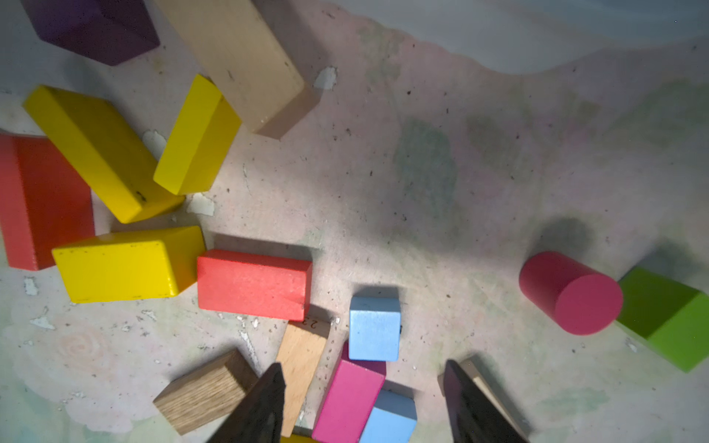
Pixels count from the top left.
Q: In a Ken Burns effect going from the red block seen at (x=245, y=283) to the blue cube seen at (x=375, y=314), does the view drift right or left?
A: right
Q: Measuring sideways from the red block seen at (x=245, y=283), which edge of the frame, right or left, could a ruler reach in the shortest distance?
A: left
